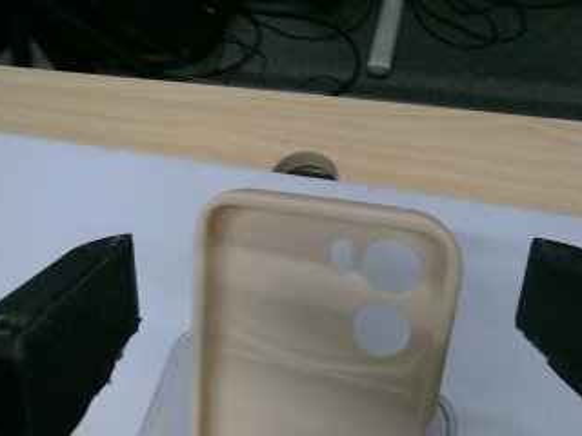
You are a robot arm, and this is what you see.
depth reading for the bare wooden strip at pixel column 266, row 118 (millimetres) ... 316
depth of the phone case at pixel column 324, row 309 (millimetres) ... 134
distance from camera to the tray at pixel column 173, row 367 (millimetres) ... 217
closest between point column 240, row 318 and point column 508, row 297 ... point column 240, row 318
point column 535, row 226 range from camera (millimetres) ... 231
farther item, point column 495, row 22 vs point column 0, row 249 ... point column 495, row 22
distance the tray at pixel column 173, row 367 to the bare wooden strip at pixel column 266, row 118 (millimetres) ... 196
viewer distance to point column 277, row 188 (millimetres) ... 265
